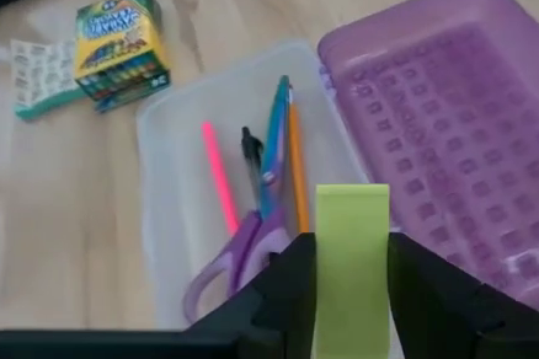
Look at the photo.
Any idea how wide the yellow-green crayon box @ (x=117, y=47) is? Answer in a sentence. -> I'd put it at 79 millimetres.
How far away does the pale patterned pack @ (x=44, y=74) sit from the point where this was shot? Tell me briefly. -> Looks like 371 millimetres.
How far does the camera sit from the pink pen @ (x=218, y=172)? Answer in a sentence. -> I'd estimate 280 millimetres.
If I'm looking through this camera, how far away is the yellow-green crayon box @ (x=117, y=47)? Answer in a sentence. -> The depth is 342 millimetres.
